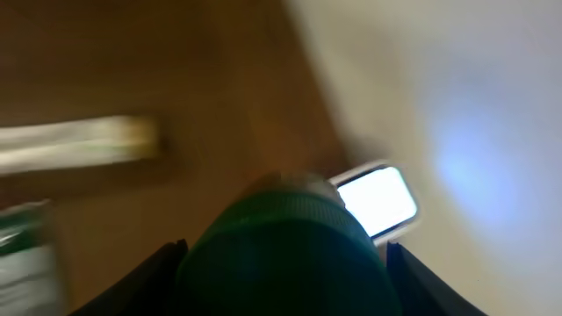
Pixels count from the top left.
- Estimate how far from the lens the surface at column 137, row 148 is.
A. 0.154 metres
B. 0.079 metres
C. 0.299 metres
- C. 0.299 metres
- Would the white barcode scanner at pixel column 378, row 201 be more than 0.7 metres from the camera in this shot?
A. No
B. Yes
- A. No
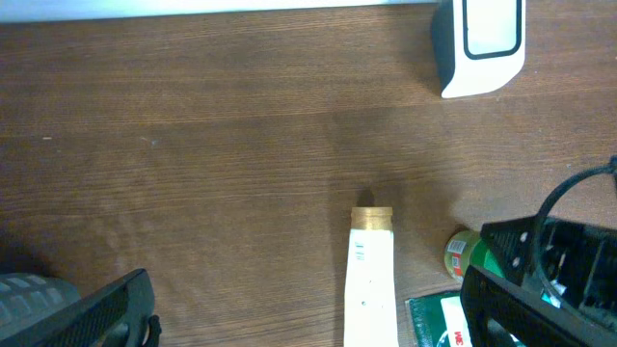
- Estimate how far from the lens the scanner at pixel column 481, row 48 is.
A. 0.104 metres
B. 0.363 metres
C. 0.194 metres
- B. 0.363 metres
- Would the surface at column 573, row 42 be more than 0.24 metres from the camera in this shot?
A. No
B. Yes
- B. Yes
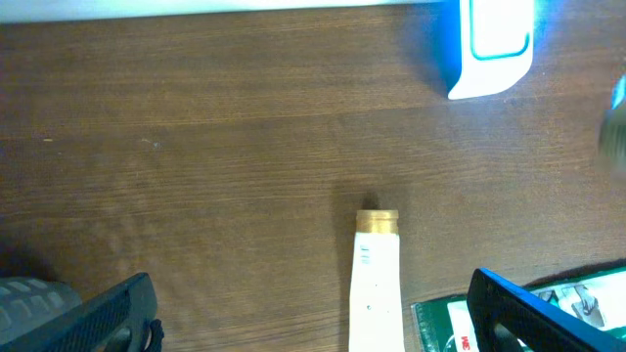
- Estimate how far from the lens the scanner at pixel column 494, row 44 is.
A. 0.362 metres
B. 0.563 metres
- A. 0.362 metres
- Would the surface at column 401, row 186 be more than 0.16 metres from the camera in this shot?
A. Yes
B. No
- A. Yes
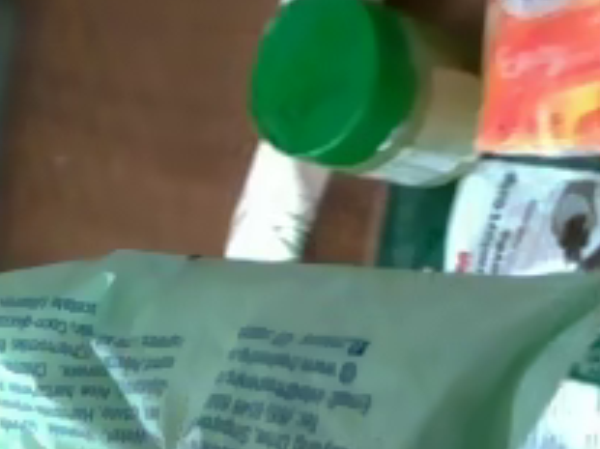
- Estimate how far from the lens the pale green printed pouch at pixel column 230, row 418 is.
A. 0.057 metres
B. 0.040 metres
C. 0.083 metres
D. 0.027 metres
- C. 0.083 metres
- Would the surface at column 227, row 114 be more than 0.25 metres from the camera in this shot?
A. Yes
B. No
- A. Yes
